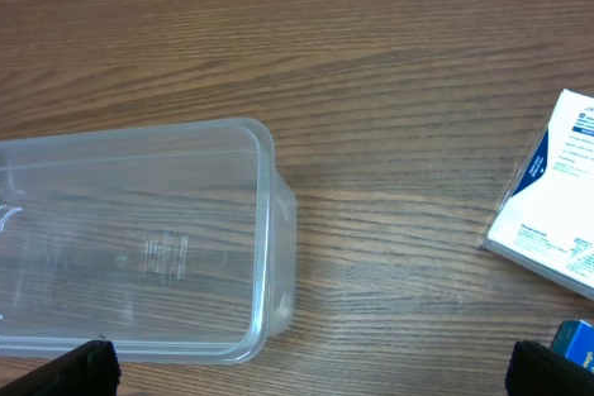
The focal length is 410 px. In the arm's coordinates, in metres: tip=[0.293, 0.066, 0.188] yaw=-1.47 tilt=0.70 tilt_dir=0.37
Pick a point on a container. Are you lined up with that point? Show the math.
Container: pixel (105, 234)
Going straight down, the gripper lands at: (369, 330)
Offset right in the image ≈ -0.224 m
Offset up in the image ≈ 0.075 m
Image right, in the arm's axes = (cos(yaw), sin(yaw)) = (cos(-1.47), sin(-1.47)) = (0.101, -0.995)
Image up, in the arm's axes = (-sin(yaw), cos(yaw)) = (0.995, 0.101)
Move = offset right × image right + offset up × image up = -0.224 × (0.101, -0.995) + 0.075 × (0.995, 0.101) = (0.052, 0.230) m
Goal = tip + move = (0.293, 0.066) + (0.052, 0.230) = (0.345, 0.296) m
Length of the move = √(0.052² + 0.230²) = 0.236 m
Lined up (within 0.02 m)? 0.236 ≥ 0.02, so no
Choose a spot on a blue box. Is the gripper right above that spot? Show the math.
Blue box: pixel (584, 346)
Going straight down, the gripper lands at: (369, 330)
Offset right in the image ≈ 0.122 m
Offset up in the image ≈ -0.005 m
Image right, in the arm's axes = (cos(yaw), sin(yaw)) = (cos(-1.47), sin(-1.47)) = (0.101, -0.995)
Image up, in the arm's axes = (-sin(yaw), cos(yaw)) = (0.995, 0.101)
Move = offset right × image right + offset up × image up = 0.122 × (0.101, -0.995) + (-0.005) × (0.995, 0.101) = (0.007, -0.122) m
Goal = tip + move = (0.293, 0.066) + (0.007, -0.122) = (0.300, -0.056) m
Length of the move = √(0.007² + (-0.122)²) = 0.122 m
Lined up (within 0.02 m)? 0.122 ≥ 0.02, so no
